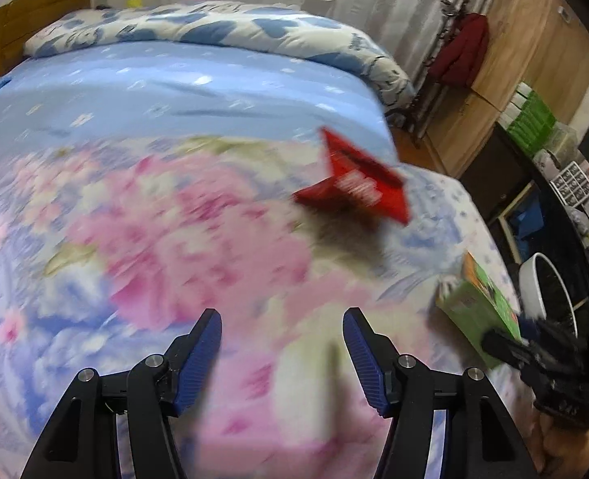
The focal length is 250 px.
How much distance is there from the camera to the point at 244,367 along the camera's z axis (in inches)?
4.57

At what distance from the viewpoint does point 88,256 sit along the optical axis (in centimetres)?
12.1

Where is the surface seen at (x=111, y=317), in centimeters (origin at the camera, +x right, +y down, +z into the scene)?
(-10.1, 4.3, 10.8)

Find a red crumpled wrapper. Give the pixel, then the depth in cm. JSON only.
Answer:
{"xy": [357, 181], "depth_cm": 15.2}

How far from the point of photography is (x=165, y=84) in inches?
14.65

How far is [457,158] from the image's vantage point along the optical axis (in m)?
1.413

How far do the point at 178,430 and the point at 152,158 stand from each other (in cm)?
20.0

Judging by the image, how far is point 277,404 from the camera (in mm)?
109

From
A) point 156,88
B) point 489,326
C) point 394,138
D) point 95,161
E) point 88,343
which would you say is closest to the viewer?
point 88,343

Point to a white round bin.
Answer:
(545, 291)

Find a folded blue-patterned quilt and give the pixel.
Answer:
[211, 26]

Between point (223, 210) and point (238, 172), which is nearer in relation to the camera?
point (223, 210)

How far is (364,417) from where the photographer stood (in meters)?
0.113

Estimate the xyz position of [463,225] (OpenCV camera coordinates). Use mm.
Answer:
(201, -18, 249)

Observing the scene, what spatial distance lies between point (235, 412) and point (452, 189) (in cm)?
34.8

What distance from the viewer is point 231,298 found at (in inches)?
5.37

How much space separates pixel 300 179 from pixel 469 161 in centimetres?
161.1

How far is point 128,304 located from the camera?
115 mm

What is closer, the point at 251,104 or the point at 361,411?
the point at 361,411

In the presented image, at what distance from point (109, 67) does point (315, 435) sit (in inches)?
32.73
